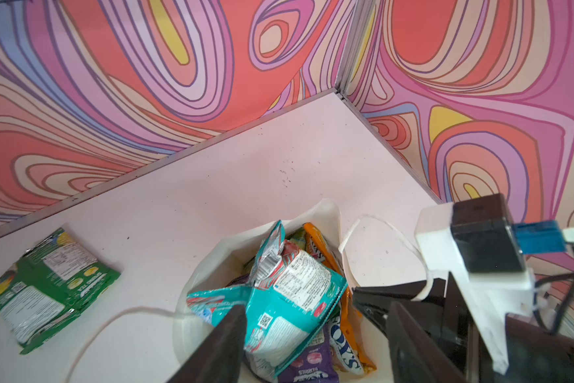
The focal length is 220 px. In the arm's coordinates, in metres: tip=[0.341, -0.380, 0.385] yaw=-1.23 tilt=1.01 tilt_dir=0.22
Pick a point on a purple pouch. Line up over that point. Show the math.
Purple pouch: pixel (311, 376)
Going straight down, the gripper lands at: (282, 326)
Offset right in the picture ≈ 0.045 m
Offset up in the picture ≈ -0.051 m
Picture right, in the arm's axes = (cos(yaw), sin(yaw)) = (cos(-1.23), sin(-1.23)) = (0.334, -0.942)
Picture up, in the arm's axes = (-sin(yaw), cos(yaw)) = (0.942, 0.334)
Move = offset right × picture right + offset up × picture up = 0.045 × (0.334, -0.942) + (-0.051) × (0.942, 0.334) = (-0.033, -0.059) m
New position = tip + move = (0.341, -0.380) + (-0.033, -0.059) = (0.308, -0.439) m
Length of the move = √((-0.033)² + (-0.059)²) = 0.068 m
Lined up before the move (within 0.02 m)? 0.068 ≥ 0.02, so no
